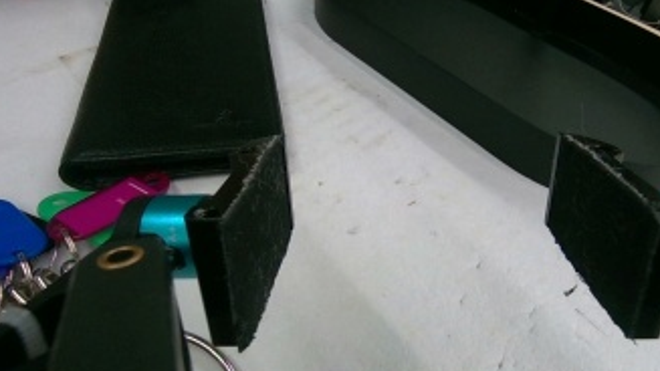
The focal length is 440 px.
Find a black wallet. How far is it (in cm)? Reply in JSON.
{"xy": [178, 103], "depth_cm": 21.5}
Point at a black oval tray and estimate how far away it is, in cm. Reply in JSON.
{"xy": [519, 61], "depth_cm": 30.6}
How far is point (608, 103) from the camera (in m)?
0.282
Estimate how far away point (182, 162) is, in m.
0.195
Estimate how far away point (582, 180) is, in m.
0.096
